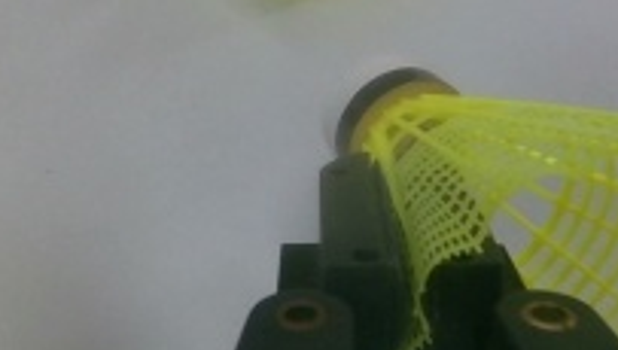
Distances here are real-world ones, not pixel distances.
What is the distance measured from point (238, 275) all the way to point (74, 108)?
8.8 cm

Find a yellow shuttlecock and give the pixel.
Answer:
(598, 214)

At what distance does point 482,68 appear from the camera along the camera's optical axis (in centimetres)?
19.6

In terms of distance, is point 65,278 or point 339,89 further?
point 339,89

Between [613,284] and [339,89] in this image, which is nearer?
[613,284]

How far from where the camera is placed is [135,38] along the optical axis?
23.0cm

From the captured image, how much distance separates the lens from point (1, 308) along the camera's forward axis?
17.6 cm

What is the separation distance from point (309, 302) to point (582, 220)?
0.10 meters

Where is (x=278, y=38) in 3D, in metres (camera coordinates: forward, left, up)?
(0.218, 0.010, 0.045)

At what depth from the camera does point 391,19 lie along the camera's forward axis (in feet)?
0.70

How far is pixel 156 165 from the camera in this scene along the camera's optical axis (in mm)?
195

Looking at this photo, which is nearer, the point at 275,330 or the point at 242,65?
the point at 275,330

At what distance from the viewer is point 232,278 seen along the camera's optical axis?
0.17 meters

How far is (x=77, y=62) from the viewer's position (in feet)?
0.75

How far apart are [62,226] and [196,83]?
0.06 metres

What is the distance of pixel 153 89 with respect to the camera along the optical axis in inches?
8.43

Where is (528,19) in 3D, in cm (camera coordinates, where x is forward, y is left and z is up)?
(20.4, -6.8, 4.9)

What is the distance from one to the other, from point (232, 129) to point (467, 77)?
7.1 cm
